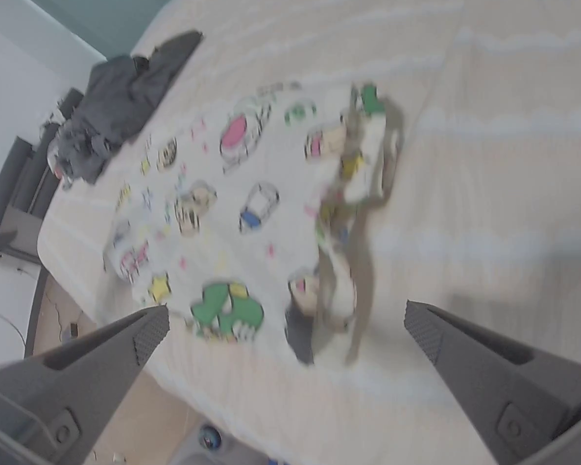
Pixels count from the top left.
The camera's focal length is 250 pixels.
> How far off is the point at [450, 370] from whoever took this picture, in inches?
2.7 in
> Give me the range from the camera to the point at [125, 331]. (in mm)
68 mm
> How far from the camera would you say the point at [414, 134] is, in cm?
15.4 cm
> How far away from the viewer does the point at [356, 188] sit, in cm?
14.5 cm
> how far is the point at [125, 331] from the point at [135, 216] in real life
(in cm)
21.0 cm
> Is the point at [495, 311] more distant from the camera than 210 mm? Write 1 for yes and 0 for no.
0
